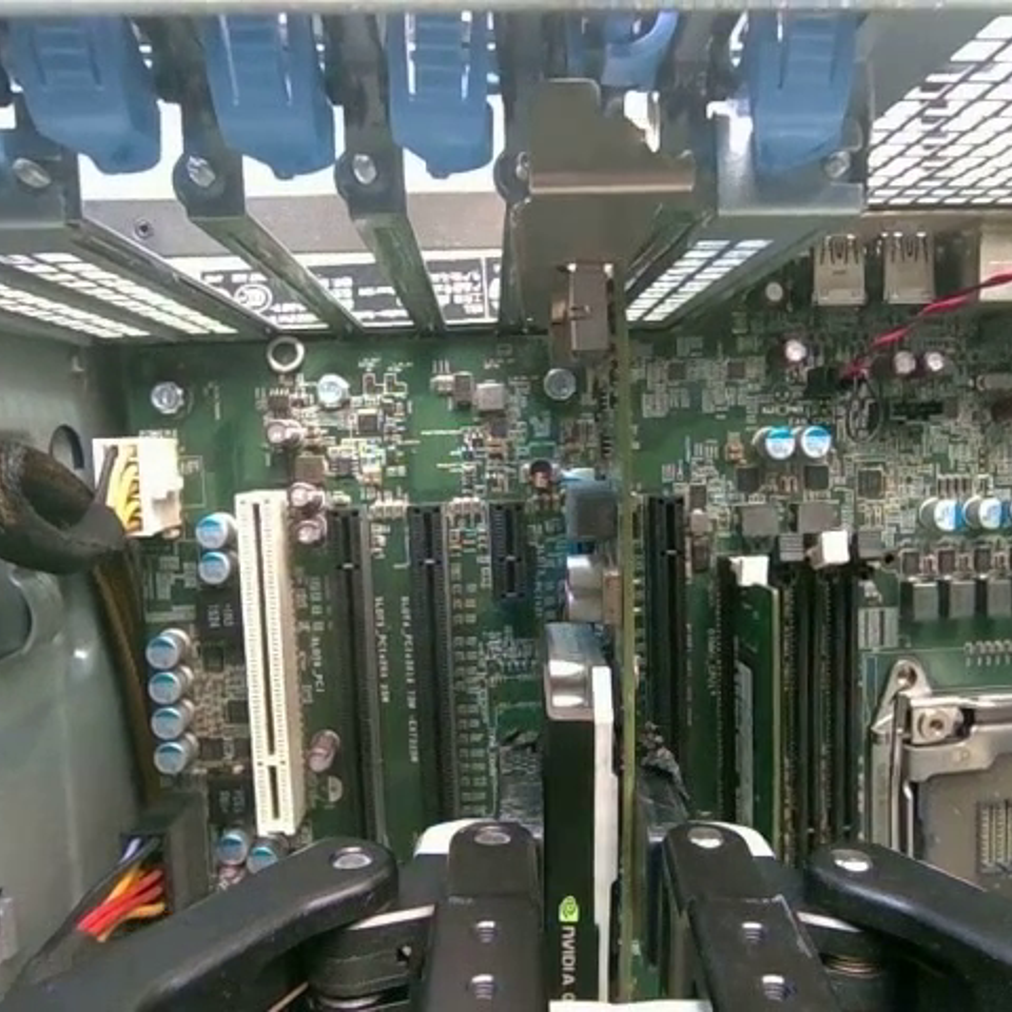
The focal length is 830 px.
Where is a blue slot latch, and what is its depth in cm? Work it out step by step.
Pixel: (270, 95)
Opposite edges: (213, 106), (320, 82)
Size in pixels = √((320 − 213)² + (106 − 82)²) = 110 px
Physical size ≈ 1.2 cm
Distance from the camera = focal length × physical size / size in pixels = 830 × 1.2 / 110 = 9.1 cm
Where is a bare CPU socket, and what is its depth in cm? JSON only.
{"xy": [1006, 802], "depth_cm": 23.0}
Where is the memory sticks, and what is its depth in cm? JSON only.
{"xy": [757, 675], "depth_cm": 20.2}
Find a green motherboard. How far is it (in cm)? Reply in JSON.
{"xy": [821, 549], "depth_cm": 20.6}
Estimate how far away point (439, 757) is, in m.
0.221
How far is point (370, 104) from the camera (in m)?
0.101
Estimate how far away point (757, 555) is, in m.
0.222
